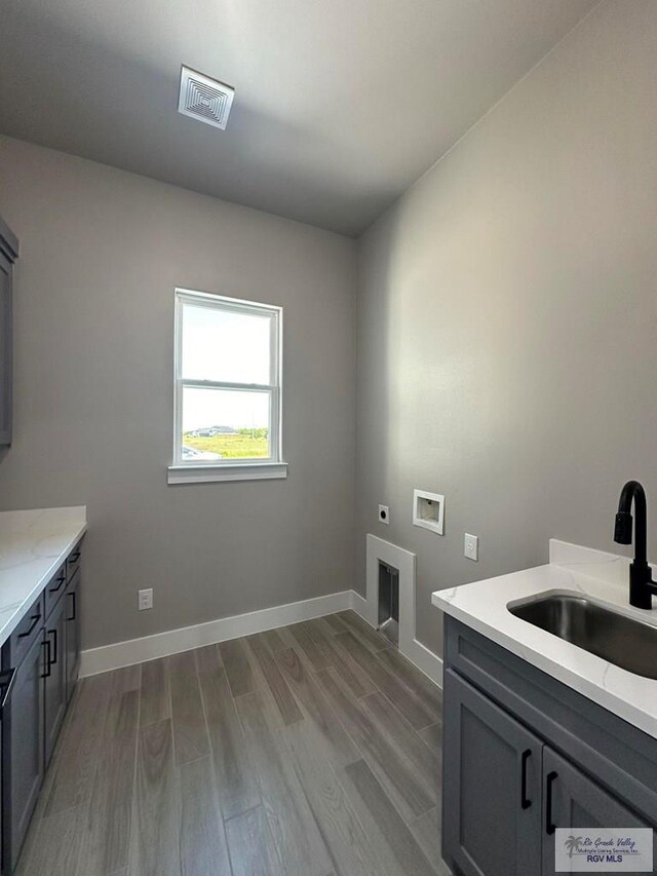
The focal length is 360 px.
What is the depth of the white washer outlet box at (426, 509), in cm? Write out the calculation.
Opposite edges: (414, 490), (442, 535)
Real size ≈ 32.5 cm
Apparent size = sqrt((442 - 414)^2 + (535 - 490)^2) = 53 px
Depth = focal length * real size / apparent size = 360 * 32.5 / 53 = 220.8 cm
